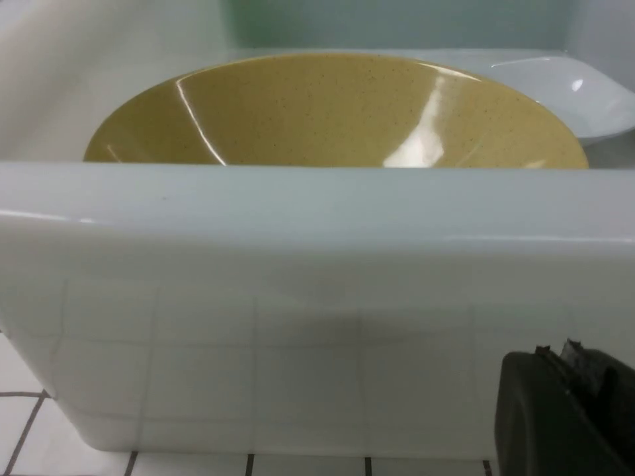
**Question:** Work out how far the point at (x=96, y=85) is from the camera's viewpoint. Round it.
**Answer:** 29 centimeters.

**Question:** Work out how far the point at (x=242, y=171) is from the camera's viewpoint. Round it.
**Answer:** 15 centimeters.

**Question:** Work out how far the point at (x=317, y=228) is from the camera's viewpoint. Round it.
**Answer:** 13 centimeters.

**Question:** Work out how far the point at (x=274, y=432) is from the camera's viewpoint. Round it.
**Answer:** 23 centimeters.

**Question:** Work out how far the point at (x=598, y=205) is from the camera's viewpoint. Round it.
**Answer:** 14 centimeters.

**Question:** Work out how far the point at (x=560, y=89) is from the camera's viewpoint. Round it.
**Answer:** 48 centimeters.

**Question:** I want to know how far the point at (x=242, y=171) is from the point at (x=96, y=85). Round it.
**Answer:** 17 centimeters.

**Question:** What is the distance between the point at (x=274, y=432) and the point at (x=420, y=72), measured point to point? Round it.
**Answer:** 22 centimeters.

